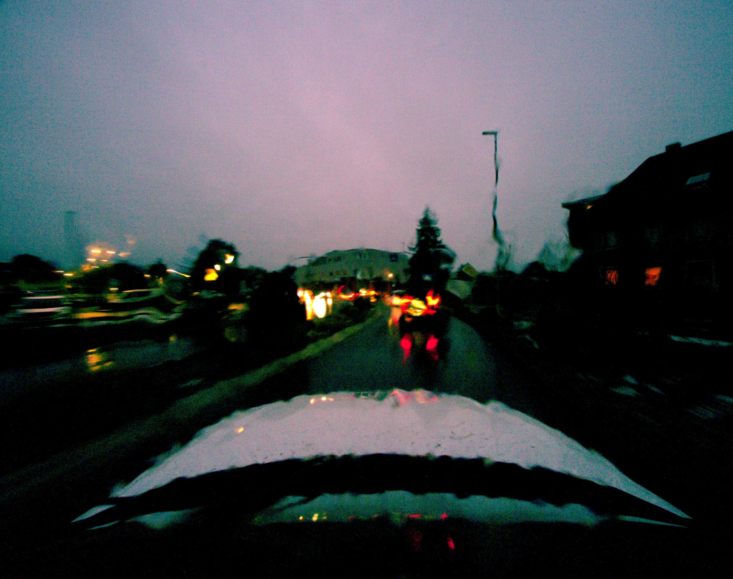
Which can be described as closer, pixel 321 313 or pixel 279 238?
pixel 321 313

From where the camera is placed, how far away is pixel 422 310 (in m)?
12.4

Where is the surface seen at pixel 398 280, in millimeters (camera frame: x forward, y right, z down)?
(62911, 6030, -1564)

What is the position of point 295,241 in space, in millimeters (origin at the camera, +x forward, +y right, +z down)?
(34446, -9598, -5723)

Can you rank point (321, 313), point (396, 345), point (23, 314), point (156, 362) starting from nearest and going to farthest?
point (23, 314)
point (156, 362)
point (396, 345)
point (321, 313)

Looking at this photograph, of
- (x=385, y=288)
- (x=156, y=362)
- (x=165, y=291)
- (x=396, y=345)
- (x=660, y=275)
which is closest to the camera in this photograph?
(x=156, y=362)

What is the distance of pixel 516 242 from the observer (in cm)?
1505

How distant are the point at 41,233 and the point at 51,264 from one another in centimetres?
29

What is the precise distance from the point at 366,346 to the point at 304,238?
15648 mm

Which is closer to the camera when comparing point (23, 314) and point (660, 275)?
point (23, 314)

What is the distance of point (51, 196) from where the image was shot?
2544 millimetres

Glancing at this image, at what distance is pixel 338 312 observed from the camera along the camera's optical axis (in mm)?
12308

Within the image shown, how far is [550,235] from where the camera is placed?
12642 mm

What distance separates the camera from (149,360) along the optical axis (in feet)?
12.1

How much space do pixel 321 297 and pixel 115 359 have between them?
4504cm

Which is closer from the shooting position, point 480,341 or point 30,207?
point 30,207

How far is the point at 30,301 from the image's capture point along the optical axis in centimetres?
246

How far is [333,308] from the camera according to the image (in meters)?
11.9

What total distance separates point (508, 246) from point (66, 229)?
636 inches

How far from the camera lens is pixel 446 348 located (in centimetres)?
698

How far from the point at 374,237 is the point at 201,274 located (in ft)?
60.4

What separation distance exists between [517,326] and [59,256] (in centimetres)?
1051

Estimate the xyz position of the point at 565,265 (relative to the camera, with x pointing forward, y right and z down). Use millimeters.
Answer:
(11550, 8160, -941)
